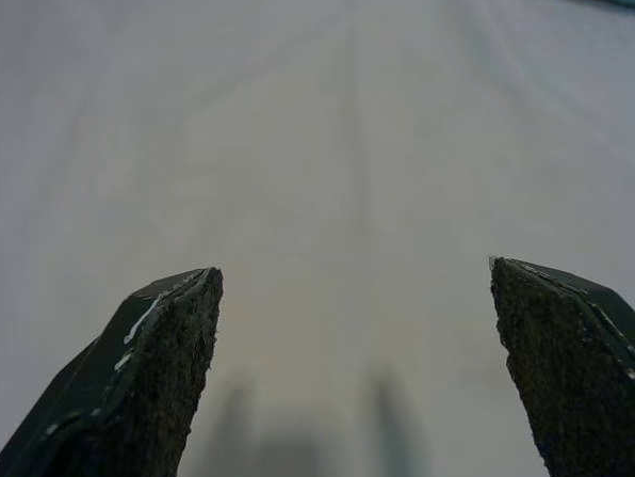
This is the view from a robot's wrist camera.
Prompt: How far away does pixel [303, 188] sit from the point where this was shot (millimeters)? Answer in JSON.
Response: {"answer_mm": 314}

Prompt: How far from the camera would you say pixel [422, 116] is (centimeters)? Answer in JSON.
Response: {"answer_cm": 35}

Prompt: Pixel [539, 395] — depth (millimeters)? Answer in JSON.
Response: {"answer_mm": 83}

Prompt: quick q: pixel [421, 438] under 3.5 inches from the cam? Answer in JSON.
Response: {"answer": false}

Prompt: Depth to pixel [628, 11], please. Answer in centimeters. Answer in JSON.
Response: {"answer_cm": 39}

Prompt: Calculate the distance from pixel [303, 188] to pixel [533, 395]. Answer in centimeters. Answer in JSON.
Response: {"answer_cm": 24}

